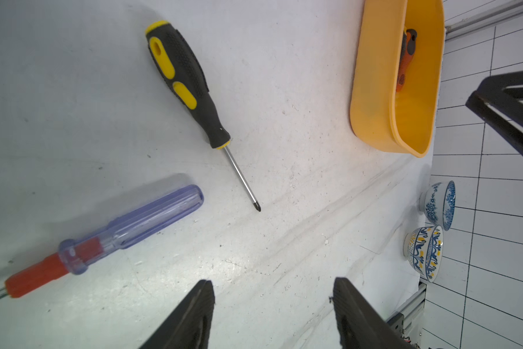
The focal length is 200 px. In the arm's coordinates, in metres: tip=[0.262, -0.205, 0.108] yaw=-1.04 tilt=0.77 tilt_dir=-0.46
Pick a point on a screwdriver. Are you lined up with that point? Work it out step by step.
Screwdriver: pixel (174, 57)
Where the gripper would land, going straight down: (198, 231)
Gap right in the picture ~ -0.022 m
Gap up in the picture ~ 0.117 m
Picture right, in the arm's axes = (cos(yaw), sin(yaw)) = (cos(-1.04), sin(-1.04)) = (0.506, -0.862)
Picture up, in the arm's axes = (-sin(yaw), cos(yaw)) = (0.862, 0.506)
Move = gap right * picture right + gap up * picture up = -0.022 * (0.506, -0.862) + 0.117 * (0.862, 0.506) = (0.090, 0.078) m
New position = tip + move = (0.262, -0.205) + (0.090, 0.078) = (0.352, -0.127) m
Distance to move = sqrt(0.090**2 + 0.078**2) = 0.119 m
Lined up (within 0.02 m)? 0.119 >= 0.02, so no
